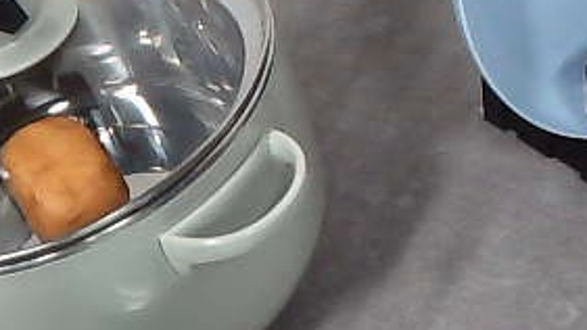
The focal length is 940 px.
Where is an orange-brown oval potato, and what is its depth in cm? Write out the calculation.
Pixel: (65, 184)
Edges: (17, 200), (100, 149)
Span in pixels = sqrt((100 - 17)**2 + (200 - 149)**2) = 97 px
Physical span ~ 5.0 cm
Distance from the camera = focal length * physical span / span in pixels = 940 * 5.0 / 97 = 48.5 cm
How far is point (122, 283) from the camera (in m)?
0.389
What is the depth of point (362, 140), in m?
0.557
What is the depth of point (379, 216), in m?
0.515
